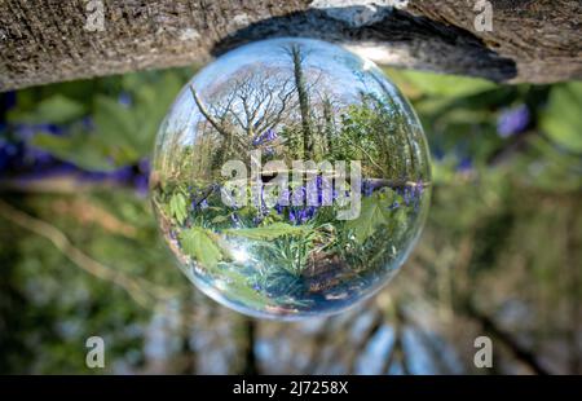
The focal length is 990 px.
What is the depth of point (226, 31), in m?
0.308
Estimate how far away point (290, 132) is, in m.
0.275
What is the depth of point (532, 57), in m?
0.314
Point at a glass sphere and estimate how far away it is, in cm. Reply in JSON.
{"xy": [290, 179], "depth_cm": 27.3}
